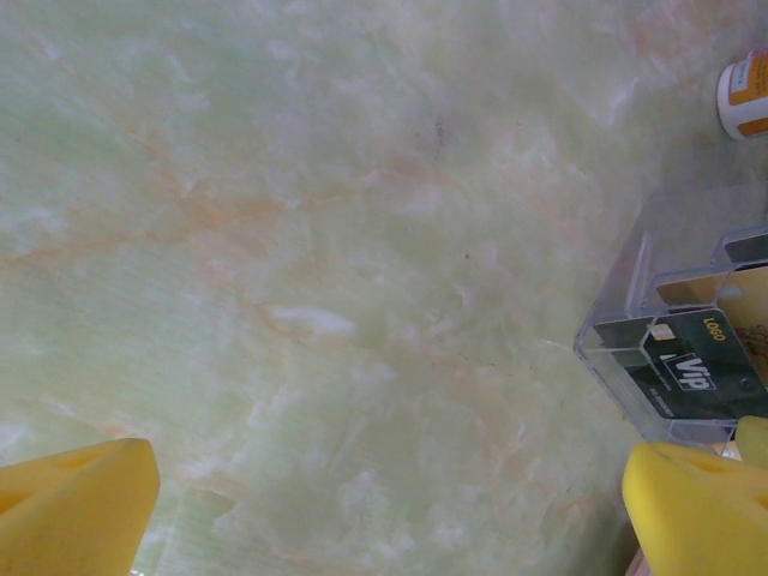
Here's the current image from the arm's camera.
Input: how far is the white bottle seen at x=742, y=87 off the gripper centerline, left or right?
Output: right 21.6cm
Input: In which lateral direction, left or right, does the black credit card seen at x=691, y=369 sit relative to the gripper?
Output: right
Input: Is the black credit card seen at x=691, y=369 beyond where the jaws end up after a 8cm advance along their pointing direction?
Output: yes
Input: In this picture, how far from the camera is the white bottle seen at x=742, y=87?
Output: 29.0cm
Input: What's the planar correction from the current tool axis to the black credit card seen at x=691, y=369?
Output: right 14.5cm, down 7.1cm
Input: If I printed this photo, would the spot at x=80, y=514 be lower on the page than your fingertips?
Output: yes
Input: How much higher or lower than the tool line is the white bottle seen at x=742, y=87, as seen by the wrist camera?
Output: up 4.0cm
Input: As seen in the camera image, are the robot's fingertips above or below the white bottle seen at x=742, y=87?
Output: below
